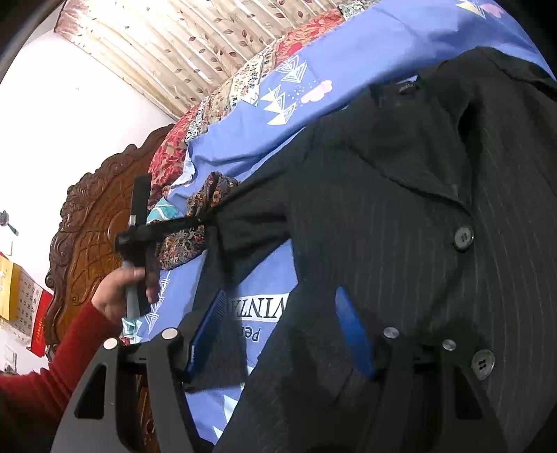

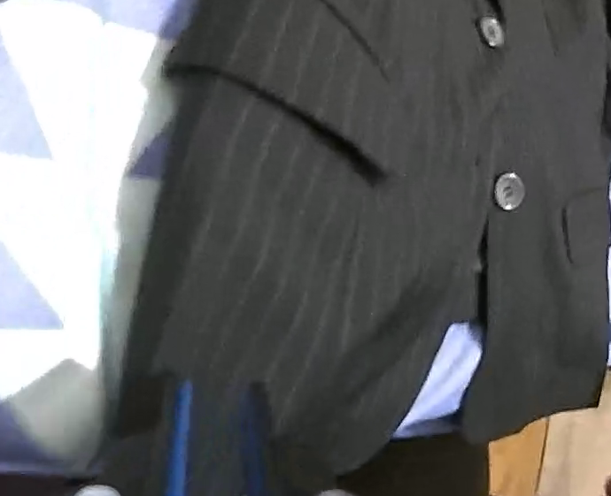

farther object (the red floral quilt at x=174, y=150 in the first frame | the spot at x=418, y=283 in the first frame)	red floral quilt at x=174, y=150 in the first frame
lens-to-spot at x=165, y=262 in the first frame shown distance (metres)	0.623
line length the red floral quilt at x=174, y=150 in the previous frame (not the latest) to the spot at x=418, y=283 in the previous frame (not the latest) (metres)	0.933
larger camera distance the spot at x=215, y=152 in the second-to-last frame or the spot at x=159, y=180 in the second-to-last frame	spot at x=159, y=180 in the second-to-last frame
